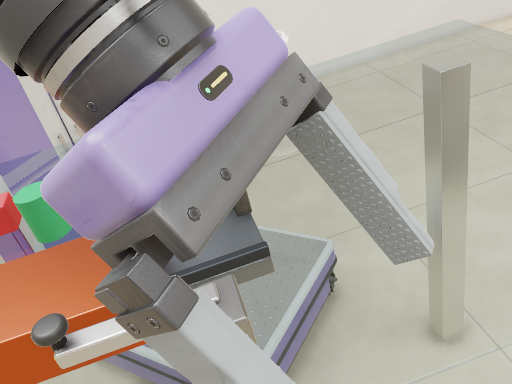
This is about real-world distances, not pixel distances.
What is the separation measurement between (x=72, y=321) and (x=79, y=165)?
0.252 m

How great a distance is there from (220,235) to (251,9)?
1.005 feet

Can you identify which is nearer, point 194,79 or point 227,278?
point 194,79

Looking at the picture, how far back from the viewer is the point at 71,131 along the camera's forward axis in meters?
1.242

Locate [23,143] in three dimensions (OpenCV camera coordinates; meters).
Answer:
(-0.551, -0.115, 1.133)

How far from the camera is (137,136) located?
141 millimetres

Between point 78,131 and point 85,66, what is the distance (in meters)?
1.178

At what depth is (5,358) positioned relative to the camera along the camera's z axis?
35.4cm

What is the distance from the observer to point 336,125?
231 millimetres

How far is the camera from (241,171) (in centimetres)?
16.5

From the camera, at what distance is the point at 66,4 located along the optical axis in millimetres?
145

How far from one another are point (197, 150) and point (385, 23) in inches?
115.69

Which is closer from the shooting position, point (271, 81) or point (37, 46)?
point (37, 46)

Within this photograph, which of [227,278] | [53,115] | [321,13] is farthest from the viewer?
[321,13]

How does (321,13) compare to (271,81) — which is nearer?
(271,81)

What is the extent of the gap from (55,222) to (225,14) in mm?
2219

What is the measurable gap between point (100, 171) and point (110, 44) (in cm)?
4.3

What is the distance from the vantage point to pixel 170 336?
0.148 meters

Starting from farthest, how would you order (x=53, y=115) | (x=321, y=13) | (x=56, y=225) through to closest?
1. (x=321, y=13)
2. (x=53, y=115)
3. (x=56, y=225)

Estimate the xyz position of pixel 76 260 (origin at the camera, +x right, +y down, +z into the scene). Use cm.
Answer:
(-15.4, 5.9, 40.9)

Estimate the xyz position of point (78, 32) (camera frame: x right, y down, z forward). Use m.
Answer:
(-0.055, -0.050, 0.149)

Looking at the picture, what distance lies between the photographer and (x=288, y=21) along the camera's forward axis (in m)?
2.661

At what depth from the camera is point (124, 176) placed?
0.136m
